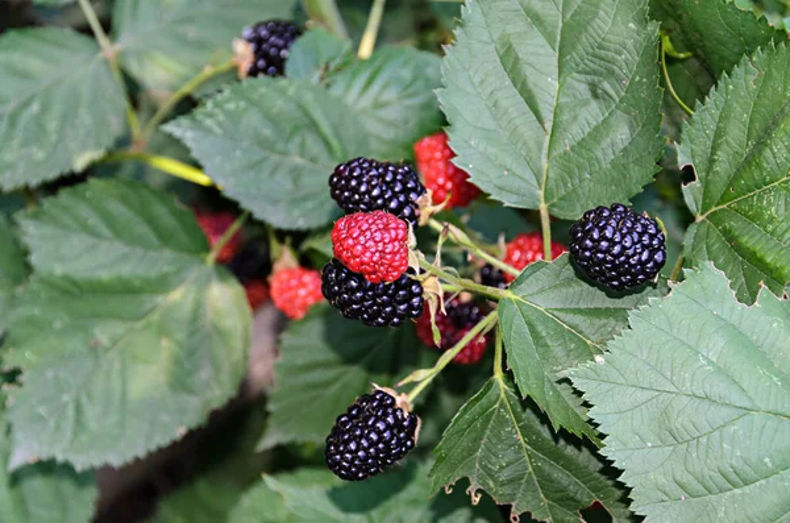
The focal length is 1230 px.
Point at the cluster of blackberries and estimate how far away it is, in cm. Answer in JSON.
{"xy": [373, 198], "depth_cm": 27.1}
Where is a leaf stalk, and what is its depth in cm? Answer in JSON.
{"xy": [162, 166], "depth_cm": 37.7}
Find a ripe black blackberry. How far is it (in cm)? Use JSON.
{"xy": [371, 297], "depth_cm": 26.1}
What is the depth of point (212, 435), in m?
0.511
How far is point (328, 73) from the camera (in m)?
0.349
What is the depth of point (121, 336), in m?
0.361
